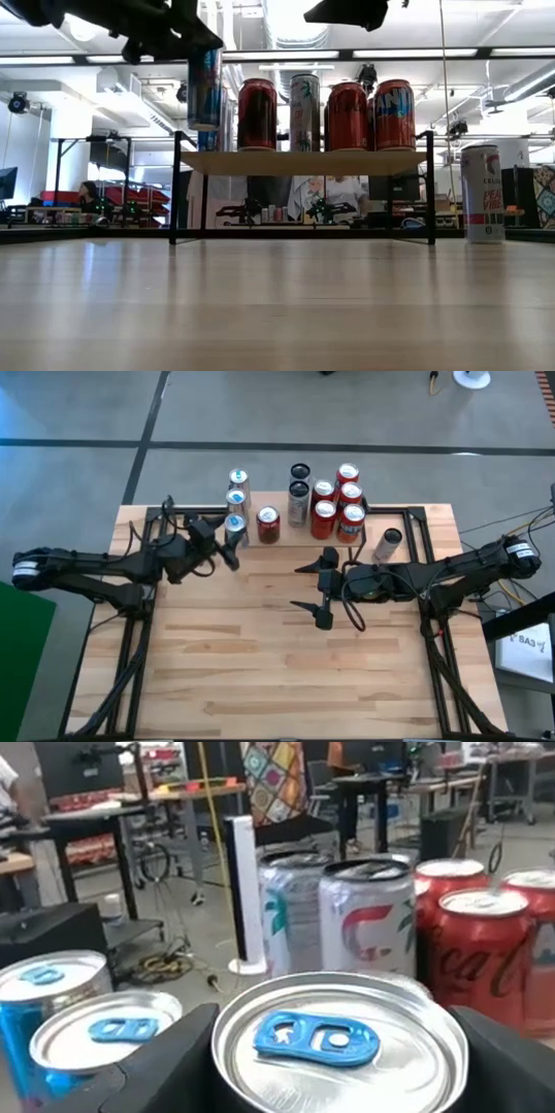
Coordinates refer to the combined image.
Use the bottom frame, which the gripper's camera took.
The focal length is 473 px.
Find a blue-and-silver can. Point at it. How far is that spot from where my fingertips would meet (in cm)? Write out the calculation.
Where the fingertips would meet: pixel (335, 1027), depth ~ 11.0 cm
Blue-and-silver can: pixel (340, 1060), depth ~ 8.6 cm
Ahead = object depth - fingertip depth = 8.6 - 11.0 = -2.4 cm
Right of the fingertips ~ -0.1 cm
Down from the fingertips ~ 0.2 cm
Distance = sqrt(ahead**2 + right**2 + down**2) = sqrt((-2.4)**2 + (-0.1)**2 + 0.2**2) = 2.4 cm
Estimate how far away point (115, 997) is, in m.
0.190
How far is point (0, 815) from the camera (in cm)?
267.3
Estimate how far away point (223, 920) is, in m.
3.754
